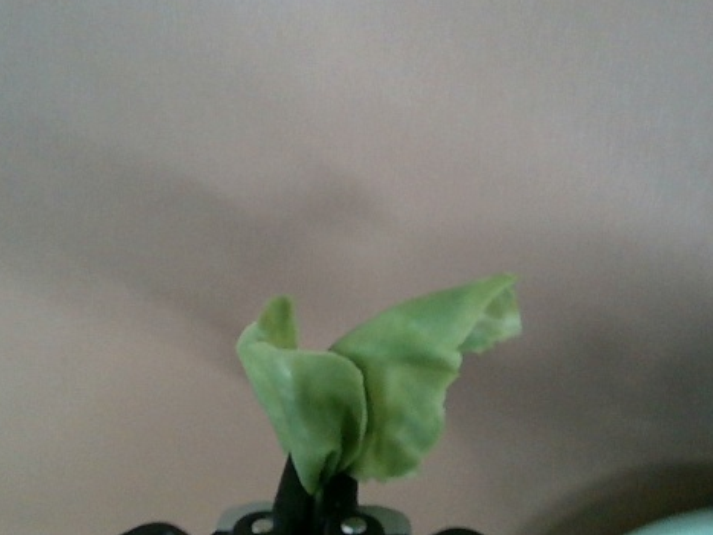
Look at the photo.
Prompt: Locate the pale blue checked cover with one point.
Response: Not in view

Prompt: Does this frame include the lettuce? (Y/N)
Response: Y

